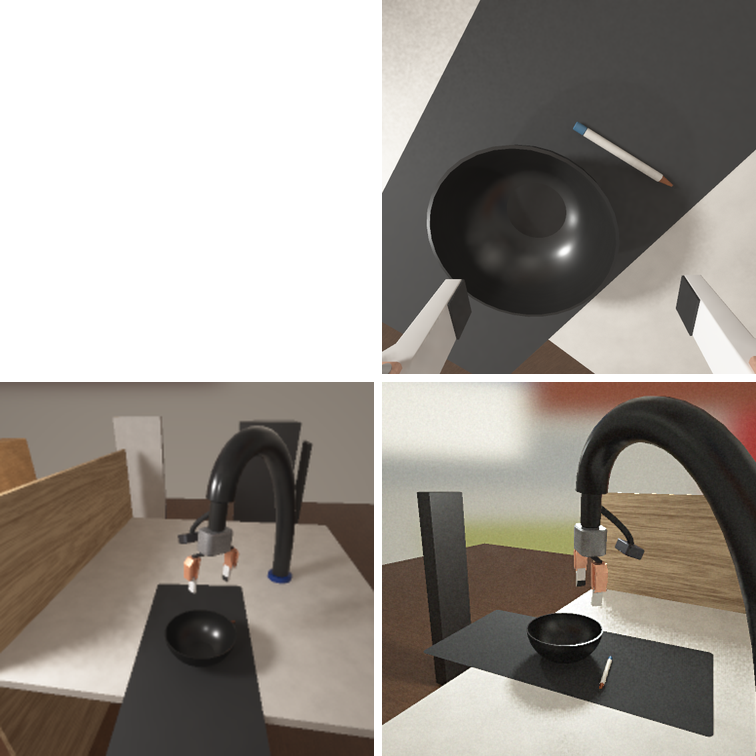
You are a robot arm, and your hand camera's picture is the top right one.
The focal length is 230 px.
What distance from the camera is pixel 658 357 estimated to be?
1.177ft

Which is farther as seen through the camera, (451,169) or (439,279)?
(439,279)

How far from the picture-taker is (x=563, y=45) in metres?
0.23

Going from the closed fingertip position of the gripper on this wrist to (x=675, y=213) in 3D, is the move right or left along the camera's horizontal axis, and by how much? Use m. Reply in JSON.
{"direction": "right", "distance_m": 0.126}

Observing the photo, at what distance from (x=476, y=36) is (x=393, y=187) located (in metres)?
0.21

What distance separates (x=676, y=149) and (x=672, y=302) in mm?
213

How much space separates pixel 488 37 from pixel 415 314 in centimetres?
41.2

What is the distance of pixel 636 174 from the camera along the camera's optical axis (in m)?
0.27

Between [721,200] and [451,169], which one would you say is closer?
[451,169]

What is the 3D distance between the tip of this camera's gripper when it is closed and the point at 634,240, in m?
0.20

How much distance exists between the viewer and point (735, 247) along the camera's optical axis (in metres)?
0.29

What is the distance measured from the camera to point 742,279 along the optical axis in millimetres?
303

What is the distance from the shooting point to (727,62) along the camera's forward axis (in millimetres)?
225

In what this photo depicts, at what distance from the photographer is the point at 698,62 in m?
0.23

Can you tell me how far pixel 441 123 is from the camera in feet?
0.87

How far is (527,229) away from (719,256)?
0.25m

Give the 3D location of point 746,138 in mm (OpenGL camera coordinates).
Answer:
(188, 51, -246)

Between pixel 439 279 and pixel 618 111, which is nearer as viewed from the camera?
pixel 618 111

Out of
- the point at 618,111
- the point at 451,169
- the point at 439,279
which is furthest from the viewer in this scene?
the point at 439,279

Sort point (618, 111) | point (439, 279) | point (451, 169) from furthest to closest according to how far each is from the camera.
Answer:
point (439, 279) > point (618, 111) > point (451, 169)

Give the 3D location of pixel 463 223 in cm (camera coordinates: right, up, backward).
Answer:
(-12.0, -4.1, -26.6)

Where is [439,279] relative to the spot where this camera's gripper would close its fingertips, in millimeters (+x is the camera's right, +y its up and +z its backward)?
(-193, -85, -230)

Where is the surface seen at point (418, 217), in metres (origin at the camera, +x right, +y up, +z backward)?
(-0.201, -0.041, -0.310)

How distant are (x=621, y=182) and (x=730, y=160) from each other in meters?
0.12

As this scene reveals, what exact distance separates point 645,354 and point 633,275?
0.486ft

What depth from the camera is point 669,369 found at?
365mm

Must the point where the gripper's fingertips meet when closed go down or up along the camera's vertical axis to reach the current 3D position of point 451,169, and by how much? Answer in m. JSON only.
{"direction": "up", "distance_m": 0.067}
